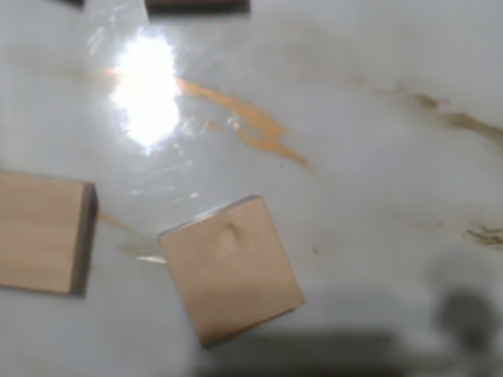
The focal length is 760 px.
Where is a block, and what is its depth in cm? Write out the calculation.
Position in the image: (226, 256)
Edges: (207, 214), (255, 325)
Size in pixels = √((255 − 207)² + (325 − 214)²) = 121 px
Actual size ≈ 5.1 cm
Depth = focal length × actual size / size in pixels = 760 × 5.1 / 121 = 32.0 cm
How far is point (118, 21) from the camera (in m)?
0.368
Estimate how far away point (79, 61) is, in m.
0.369
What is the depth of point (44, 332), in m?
0.373
